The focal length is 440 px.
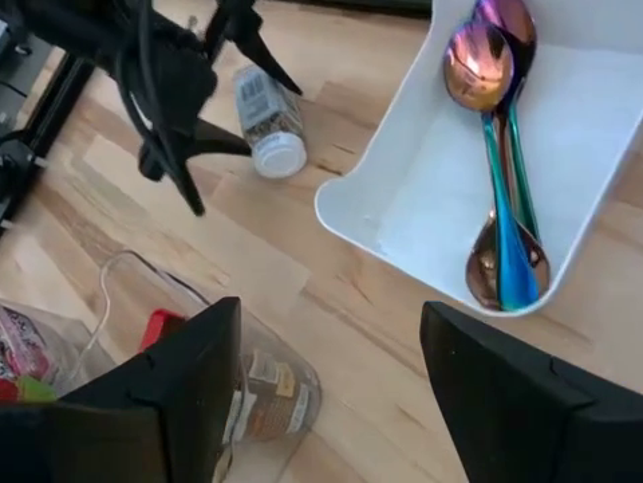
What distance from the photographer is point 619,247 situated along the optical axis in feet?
0.849

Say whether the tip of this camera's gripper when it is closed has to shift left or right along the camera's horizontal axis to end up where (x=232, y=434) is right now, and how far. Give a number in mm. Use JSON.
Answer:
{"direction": "left", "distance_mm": 61}

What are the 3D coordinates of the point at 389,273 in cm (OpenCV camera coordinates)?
(4.8, 2.3, 32.1)

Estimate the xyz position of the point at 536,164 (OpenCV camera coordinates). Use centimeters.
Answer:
(13.7, -4.9, 28.8)

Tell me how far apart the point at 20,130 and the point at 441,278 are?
68.4 centimetres

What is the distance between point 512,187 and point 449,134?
0.242 feet

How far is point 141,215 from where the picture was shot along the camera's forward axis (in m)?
0.480

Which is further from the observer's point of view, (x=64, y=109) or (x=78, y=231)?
(x=64, y=109)

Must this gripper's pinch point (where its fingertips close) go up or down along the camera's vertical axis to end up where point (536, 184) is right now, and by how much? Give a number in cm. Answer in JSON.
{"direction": "up", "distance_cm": 5.5}

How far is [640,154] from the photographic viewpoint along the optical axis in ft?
0.878

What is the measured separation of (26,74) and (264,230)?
3.547 m

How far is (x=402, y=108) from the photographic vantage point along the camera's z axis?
30.0 centimetres

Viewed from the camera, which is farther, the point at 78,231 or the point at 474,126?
the point at 78,231

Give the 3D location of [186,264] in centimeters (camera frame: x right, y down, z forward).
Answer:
(-13.4, 2.3, 42.3)

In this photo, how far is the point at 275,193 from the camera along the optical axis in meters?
0.395

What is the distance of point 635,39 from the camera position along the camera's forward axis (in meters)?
0.271

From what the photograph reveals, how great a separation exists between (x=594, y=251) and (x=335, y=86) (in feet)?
0.809

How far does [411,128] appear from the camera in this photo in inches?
12.43

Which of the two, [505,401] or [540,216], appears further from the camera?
[540,216]

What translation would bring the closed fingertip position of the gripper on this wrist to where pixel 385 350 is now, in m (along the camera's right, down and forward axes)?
(0.041, 0.057, 0.196)

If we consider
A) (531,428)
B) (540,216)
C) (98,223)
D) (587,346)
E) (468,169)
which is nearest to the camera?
(531,428)

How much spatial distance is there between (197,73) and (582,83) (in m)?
0.249

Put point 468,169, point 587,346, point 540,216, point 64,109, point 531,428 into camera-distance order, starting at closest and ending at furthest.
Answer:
1. point 531,428
2. point 587,346
3. point 540,216
4. point 468,169
5. point 64,109

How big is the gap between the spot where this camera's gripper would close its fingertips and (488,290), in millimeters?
152

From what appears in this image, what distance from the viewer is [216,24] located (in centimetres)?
32.2

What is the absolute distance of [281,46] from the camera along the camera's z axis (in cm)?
44.7

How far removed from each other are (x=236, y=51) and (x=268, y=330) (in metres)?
0.317
